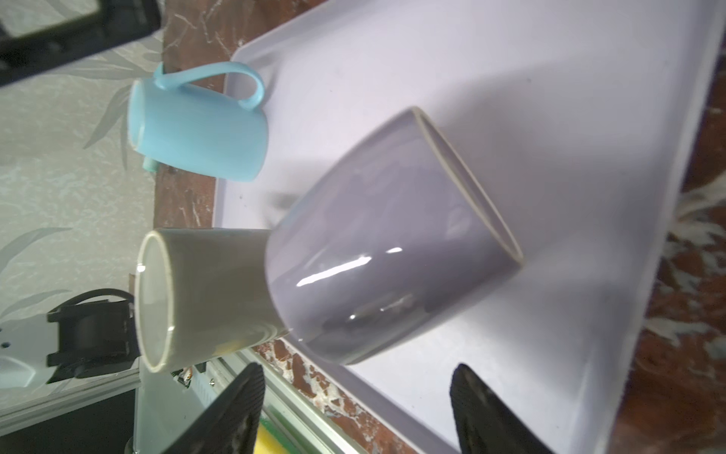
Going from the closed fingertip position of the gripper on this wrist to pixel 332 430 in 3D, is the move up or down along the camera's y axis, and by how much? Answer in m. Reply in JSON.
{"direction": "down", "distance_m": 0.107}

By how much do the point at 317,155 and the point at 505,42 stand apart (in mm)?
148

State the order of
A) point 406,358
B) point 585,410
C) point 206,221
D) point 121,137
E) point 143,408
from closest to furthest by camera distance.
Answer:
point 585,410
point 406,358
point 206,221
point 121,137
point 143,408

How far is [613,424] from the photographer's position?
104 millimetres

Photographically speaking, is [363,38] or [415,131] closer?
[415,131]

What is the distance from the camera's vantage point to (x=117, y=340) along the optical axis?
1.090 ft

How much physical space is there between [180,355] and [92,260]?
65.2 cm

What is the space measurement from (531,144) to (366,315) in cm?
11.1

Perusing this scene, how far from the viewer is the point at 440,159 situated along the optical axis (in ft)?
0.254

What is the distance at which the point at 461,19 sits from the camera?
0.147m

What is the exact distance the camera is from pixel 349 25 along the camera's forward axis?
7.94 inches

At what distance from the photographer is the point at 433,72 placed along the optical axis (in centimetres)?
15.7

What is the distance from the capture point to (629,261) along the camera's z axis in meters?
0.101

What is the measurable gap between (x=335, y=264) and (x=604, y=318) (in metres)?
0.113

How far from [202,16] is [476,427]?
0.572 metres

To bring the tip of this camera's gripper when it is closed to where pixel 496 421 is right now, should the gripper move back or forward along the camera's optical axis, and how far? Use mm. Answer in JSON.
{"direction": "back", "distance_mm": 29}

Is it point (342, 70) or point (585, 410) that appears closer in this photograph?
point (585, 410)

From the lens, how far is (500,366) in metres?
0.131

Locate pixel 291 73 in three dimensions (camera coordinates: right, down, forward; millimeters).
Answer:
(-61, -143, 251)

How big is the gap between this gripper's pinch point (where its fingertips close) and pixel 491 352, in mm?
84

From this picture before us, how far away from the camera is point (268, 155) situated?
0.912 ft

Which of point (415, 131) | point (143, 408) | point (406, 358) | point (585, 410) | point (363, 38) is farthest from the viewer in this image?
point (143, 408)

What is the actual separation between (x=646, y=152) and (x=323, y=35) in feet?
0.745

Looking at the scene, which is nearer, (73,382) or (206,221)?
(206,221)

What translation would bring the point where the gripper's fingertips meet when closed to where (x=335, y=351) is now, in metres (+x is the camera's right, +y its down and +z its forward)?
(-0.007, -0.002, 0.014)

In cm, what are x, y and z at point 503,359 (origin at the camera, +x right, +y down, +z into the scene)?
(7.6, 6.2, 13.0)

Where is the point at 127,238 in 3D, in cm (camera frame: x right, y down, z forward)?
(-53.4, 2.0, 60.3)
